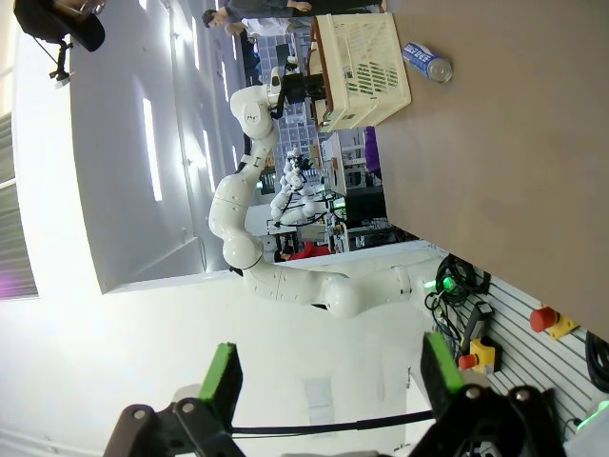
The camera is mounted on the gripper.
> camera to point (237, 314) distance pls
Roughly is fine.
Its depth is about 2.0m.
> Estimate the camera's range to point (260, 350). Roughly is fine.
It's about 2.1m away.
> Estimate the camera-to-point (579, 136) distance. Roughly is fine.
Somewhere near 0.3m.
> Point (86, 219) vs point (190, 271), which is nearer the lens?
Point (86, 219), by the look of it.
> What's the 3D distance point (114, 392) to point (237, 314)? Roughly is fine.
I get 1.3m.
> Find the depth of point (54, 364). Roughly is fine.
Somewhere near 2.1m.
